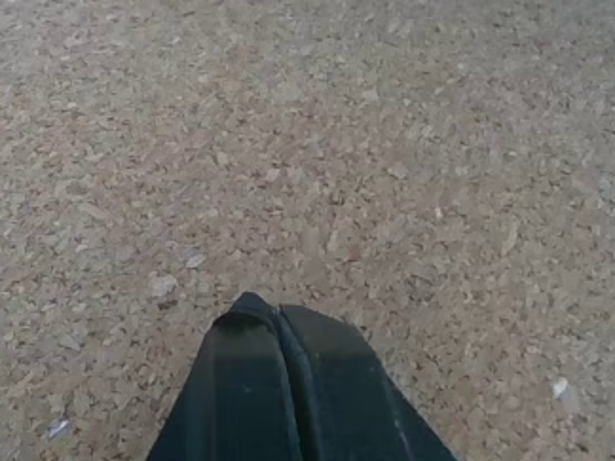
Is pixel (179, 80) more remote from the camera than pixel (266, 460)? Yes or no?
Answer:
yes
Estimate how far from the lens pixel (196, 156) is. No need to be exact. Answer in a sentence.
Answer:
The camera is 13 centimetres from pixel (196, 156).
Between pixel (293, 336) and pixel (251, 169), which is at greater depth? Answer in a sentence.
Answer:
It would be pixel (251, 169).
